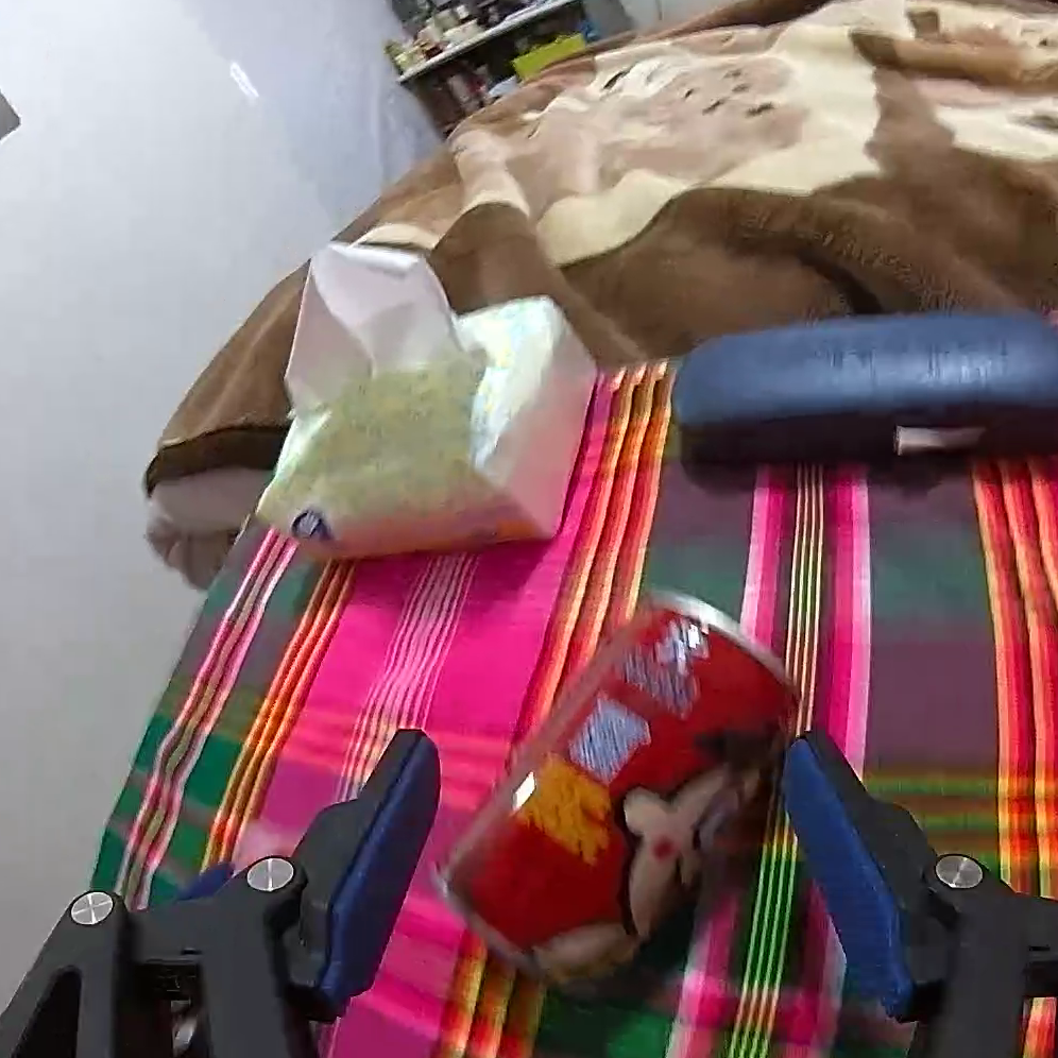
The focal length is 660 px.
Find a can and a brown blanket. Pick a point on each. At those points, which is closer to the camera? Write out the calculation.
Can: pixel (595, 837), depth ≈ 12.3 cm
Brown blanket: pixel (866, 170), depth ≈ 34.1 cm
Comparison: 12.3 < 34.1
Answer: can
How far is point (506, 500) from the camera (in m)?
0.242
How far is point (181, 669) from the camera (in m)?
0.319
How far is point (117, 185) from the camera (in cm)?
91.8
